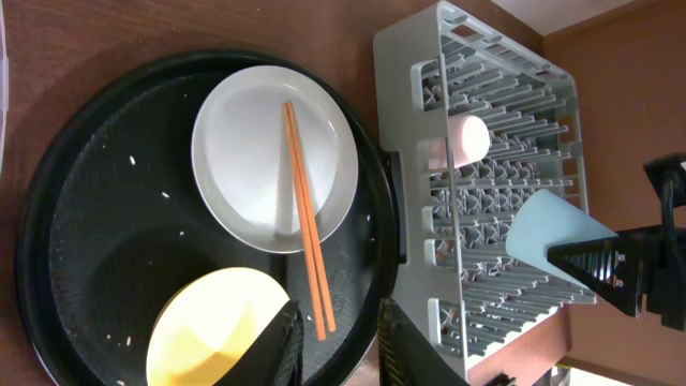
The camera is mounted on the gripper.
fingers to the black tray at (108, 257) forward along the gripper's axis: 14 centimetres
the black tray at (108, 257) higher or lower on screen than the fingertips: higher
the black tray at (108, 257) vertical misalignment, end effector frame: down: 9 centimetres
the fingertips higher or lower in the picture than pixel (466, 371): higher
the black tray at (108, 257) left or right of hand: left
